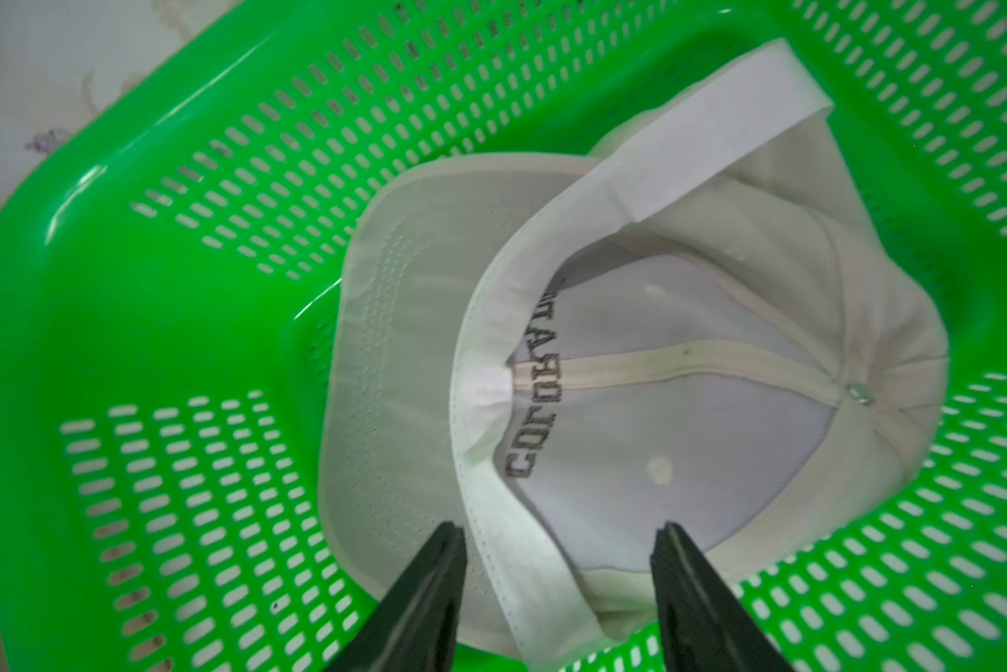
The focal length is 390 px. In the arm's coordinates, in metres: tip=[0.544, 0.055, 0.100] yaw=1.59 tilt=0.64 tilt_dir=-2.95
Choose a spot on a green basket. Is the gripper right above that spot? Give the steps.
Green basket: pixel (173, 277)
Where the gripper would land: (571, 491)
Offset right in the picture ≈ -0.160 m
Offset up in the picture ≈ 0.076 m
Picture right, in the arm's axes = (cos(yaw), sin(yaw)) = (cos(1.59), sin(1.59)) = (-0.019, 1.000)
Picture up, in the arm's axes = (-sin(yaw), cos(yaw)) = (-1.000, -0.019)
Move = offset right * picture right + offset up * picture up = -0.160 * (-0.019, 1.000) + 0.076 * (-1.000, -0.019) = (-0.073, -0.161) m
Target = tip + move = (0.544, 0.055) + (-0.073, -0.161) = (0.471, -0.106) m
Length of the move = sqrt((-0.073)^2 + (-0.161)^2) = 0.177 m
Lined up (within 0.02 m)? 0.177 >= 0.02, so no
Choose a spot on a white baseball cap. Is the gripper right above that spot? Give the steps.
White baseball cap: pixel (654, 397)
Where the gripper would land: (571, 491)
Offset right in the picture ≈ 0.031 m
Offset up in the picture ≈ 0.032 m
Picture right, in the arm's axes = (cos(yaw), sin(yaw)) = (cos(1.59), sin(1.59)) = (-0.019, 1.000)
Picture up, in the arm's axes = (-sin(yaw), cos(yaw)) = (-1.000, -0.019)
Move = offset right * picture right + offset up * picture up = 0.031 * (-0.019, 1.000) + 0.032 * (-1.000, -0.019) = (-0.033, 0.030) m
Target = tip + move = (0.544, 0.055) + (-0.033, 0.030) = (0.511, 0.085) m
Length of the move = sqrt((-0.033)^2 + 0.030^2) = 0.045 m
Lined up (within 0.02 m)? 0.045 >= 0.02, so no
